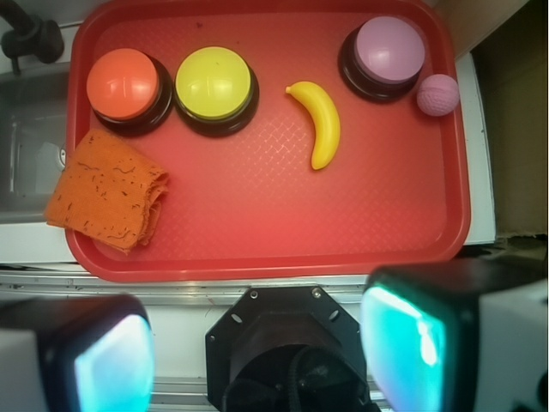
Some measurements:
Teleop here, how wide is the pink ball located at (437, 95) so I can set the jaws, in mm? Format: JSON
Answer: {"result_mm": 39}
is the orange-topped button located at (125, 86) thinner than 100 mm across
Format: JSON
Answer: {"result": true}
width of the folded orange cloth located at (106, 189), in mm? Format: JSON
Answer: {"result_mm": 98}
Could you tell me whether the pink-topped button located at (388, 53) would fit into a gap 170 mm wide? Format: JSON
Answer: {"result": true}
